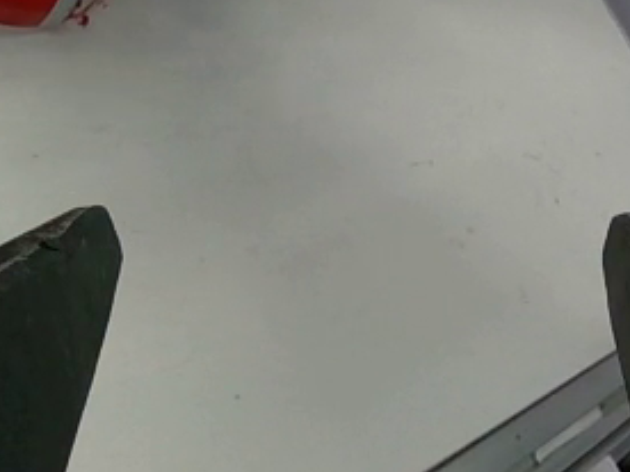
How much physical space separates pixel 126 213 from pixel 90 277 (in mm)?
280

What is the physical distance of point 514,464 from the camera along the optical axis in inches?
19.45

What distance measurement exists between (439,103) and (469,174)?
0.05 meters

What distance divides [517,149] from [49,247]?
52.2 centimetres

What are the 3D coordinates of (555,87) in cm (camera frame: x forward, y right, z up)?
(67.8, 18.7, 11.5)

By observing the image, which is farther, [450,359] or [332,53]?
[332,53]

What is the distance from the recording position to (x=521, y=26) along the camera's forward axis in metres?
0.69

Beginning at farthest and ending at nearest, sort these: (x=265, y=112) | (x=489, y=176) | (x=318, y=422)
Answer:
(x=489, y=176)
(x=265, y=112)
(x=318, y=422)

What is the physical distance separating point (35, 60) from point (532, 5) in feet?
1.43

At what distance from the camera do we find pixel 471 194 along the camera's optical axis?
566 mm

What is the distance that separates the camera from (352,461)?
435 millimetres

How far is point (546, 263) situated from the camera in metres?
0.58

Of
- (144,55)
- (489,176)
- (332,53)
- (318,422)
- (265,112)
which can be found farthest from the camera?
(489,176)

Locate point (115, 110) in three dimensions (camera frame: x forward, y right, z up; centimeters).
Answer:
(43.8, -9.6, 6.1)

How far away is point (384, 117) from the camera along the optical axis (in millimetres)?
549

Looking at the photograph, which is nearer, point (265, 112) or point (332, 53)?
point (265, 112)

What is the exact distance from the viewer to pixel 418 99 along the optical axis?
0.58 meters

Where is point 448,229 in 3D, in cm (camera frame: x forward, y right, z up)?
(54.1, 8.1, 0.5)

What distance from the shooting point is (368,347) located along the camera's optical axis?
46.9 centimetres

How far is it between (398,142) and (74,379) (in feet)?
1.40

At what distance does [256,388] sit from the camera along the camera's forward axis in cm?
42.1

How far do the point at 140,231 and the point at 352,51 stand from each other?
0.21 meters

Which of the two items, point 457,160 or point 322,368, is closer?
point 322,368
